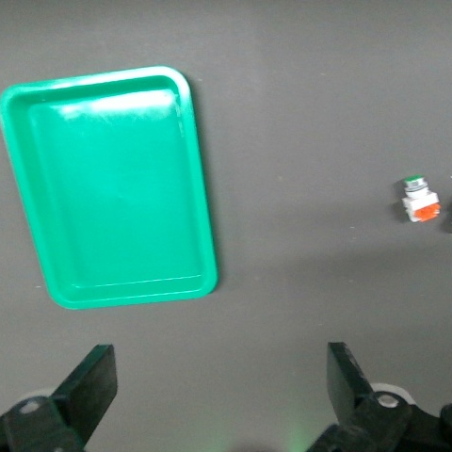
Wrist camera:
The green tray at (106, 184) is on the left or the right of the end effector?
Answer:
left
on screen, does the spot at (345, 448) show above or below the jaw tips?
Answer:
below
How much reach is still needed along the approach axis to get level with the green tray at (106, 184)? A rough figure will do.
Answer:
about 39 centimetres
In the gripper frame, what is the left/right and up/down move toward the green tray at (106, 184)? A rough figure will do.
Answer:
left by 20 centimetres, then up by 10 centimetres
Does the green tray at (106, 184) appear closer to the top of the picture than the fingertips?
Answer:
yes
